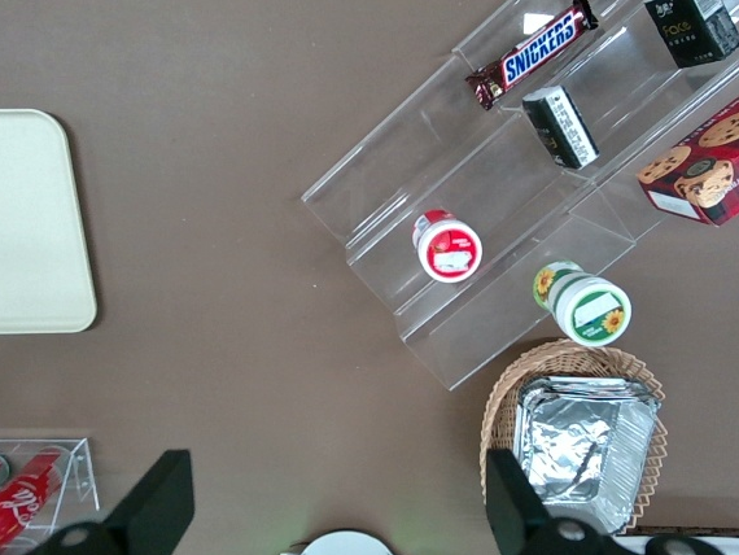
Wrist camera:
**Estimate how far from the lens the spot at x=473, y=545 is.**
Roughly 73.7 cm.

**Estimate the camera's range to the spot at x=440, y=44.**
Roughly 54.0 cm.

**How distant is the spot at x=267, y=113 from the spot at x=692, y=258?**
Roughly 52.5 cm.

